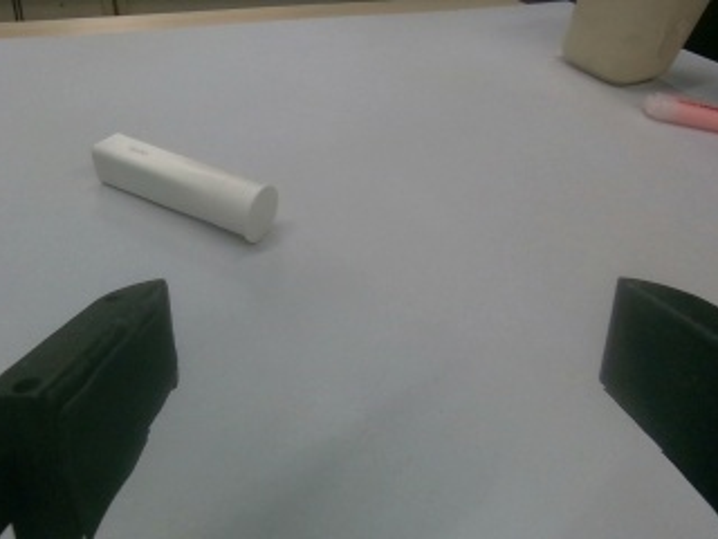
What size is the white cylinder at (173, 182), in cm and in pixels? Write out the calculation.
True span ≈ 9.0 cm
Edge pixels: (92, 154), (274, 219)
Apparent span = √((274 − 92)² + (219 − 154)²) = 193 px
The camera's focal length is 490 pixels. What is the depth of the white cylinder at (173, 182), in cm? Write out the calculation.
Distance from the camera = focal length × true span / apparent span = 490 × 9.0 / 193 = 22.8 cm
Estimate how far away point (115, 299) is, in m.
0.080
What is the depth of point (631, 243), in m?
0.255
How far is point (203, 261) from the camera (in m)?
0.205
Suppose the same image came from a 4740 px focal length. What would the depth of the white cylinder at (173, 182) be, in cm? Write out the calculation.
Distance from the camera = focal length × true span / apparent span = 4740 × 9.0 / 193 = 221.0 cm
